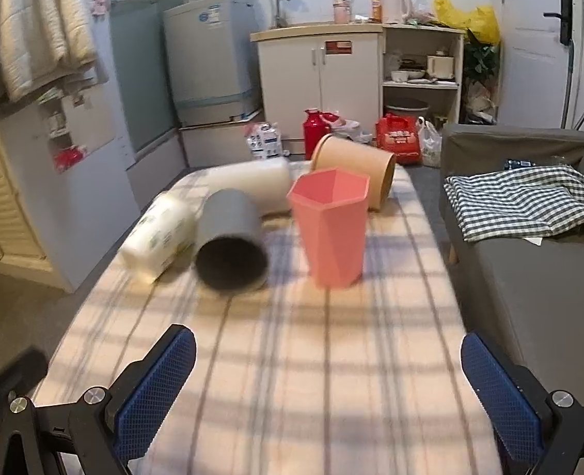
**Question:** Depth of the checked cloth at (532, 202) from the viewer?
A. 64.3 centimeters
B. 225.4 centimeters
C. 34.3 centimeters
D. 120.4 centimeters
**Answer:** A

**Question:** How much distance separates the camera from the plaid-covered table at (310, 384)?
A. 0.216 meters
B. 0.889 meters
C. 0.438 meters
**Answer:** A

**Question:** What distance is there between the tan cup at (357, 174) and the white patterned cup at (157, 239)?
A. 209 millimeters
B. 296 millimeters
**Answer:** A

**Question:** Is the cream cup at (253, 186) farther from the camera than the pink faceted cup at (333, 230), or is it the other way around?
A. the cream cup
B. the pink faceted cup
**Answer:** A

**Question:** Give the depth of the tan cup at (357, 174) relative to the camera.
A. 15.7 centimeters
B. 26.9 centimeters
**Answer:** B

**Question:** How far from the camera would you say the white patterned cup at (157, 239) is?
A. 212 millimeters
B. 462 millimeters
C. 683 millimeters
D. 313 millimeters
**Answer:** D

